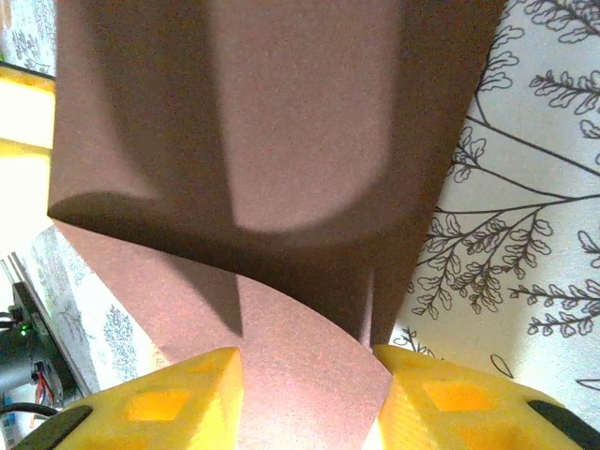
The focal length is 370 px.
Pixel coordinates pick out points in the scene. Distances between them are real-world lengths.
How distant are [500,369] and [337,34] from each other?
0.082 metres

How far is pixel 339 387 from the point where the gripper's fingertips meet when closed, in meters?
0.011

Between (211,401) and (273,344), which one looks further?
(273,344)

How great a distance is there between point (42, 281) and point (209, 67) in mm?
388

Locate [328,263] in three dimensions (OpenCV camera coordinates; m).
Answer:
(0.007, 0.010, 0.095)

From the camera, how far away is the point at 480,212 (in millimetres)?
78

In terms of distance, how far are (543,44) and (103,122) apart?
101mm

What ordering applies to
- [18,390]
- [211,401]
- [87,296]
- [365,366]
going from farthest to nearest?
[18,390] > [87,296] > [365,366] > [211,401]

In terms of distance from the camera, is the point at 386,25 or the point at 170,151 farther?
the point at 170,151

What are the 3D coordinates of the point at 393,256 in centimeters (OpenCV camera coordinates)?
(2.2, 0.8, 9.0)

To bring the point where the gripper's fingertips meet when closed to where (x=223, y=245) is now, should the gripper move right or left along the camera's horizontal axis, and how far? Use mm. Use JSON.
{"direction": "left", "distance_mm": 23}

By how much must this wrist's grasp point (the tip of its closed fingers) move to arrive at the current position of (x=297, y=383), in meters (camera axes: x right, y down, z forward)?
(-0.003, 0.008, 0.007)

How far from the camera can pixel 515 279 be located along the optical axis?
0.075m

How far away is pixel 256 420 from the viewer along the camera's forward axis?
11.0 cm

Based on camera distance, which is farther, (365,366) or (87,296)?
(87,296)

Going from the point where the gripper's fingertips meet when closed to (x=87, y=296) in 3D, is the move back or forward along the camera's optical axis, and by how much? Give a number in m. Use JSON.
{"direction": "forward", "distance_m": 0.181}

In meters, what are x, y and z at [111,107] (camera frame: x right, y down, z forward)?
(-0.050, -0.030, 0.094)

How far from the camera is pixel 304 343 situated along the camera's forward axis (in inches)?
3.74

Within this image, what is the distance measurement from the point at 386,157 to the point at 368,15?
0.030 metres

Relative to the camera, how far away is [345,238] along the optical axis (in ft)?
0.303

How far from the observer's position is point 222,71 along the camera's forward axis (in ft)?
0.294

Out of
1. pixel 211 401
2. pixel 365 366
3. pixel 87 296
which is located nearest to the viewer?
pixel 211 401

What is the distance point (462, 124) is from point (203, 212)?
0.223ft

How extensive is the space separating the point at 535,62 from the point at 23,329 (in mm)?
492

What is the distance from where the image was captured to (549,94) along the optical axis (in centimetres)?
6.7

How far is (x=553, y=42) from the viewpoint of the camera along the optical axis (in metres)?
0.065

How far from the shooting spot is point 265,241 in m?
0.099
